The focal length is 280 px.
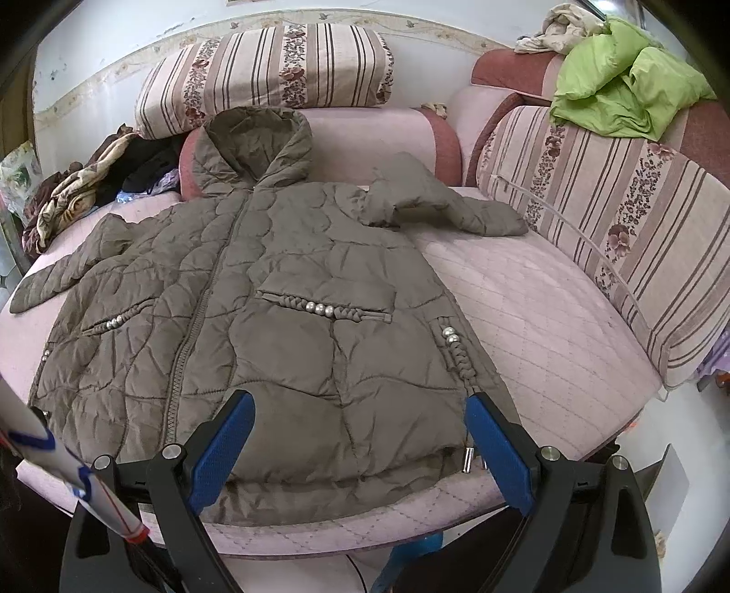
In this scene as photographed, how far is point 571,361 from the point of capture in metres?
0.27

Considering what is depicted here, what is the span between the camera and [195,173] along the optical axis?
50.6 centimetres

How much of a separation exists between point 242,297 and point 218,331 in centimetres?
5.4

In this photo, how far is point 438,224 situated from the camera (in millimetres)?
485

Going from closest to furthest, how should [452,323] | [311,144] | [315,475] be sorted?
[315,475] → [452,323] → [311,144]

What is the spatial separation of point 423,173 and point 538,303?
0.957 feet

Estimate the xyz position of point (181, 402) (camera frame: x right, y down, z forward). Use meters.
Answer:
(-0.138, 0.068, 0.176)

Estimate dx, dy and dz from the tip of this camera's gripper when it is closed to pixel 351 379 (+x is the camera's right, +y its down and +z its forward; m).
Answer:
(-0.008, 0.015, 0.085)

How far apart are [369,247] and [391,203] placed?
10.1 centimetres

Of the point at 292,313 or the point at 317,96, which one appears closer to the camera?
the point at 292,313

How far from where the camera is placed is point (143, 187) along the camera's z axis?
0.58 meters

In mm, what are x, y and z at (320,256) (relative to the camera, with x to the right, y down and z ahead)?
(-50, -71, 338)

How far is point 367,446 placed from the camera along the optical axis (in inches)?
6.88

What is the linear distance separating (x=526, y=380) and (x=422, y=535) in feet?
0.61

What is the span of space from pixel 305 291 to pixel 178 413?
0.17 meters

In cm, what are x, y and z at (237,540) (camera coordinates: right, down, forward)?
(-9.2, 16.9, 14.3)

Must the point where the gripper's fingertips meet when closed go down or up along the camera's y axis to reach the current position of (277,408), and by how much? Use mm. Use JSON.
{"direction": "down", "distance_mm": 30}

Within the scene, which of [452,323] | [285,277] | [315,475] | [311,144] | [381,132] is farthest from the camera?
[381,132]

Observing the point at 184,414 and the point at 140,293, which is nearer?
the point at 184,414

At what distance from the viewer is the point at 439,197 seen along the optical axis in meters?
0.41

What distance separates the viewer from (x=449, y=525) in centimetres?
17.7

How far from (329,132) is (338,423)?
699 mm

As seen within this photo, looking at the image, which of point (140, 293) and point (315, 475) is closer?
point (315, 475)

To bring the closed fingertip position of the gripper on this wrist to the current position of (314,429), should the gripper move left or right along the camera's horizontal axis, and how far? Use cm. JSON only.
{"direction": "left", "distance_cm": 3.2}

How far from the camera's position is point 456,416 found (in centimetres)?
18.6

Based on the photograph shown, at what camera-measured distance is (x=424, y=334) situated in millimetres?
241

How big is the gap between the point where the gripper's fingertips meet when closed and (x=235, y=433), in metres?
0.06
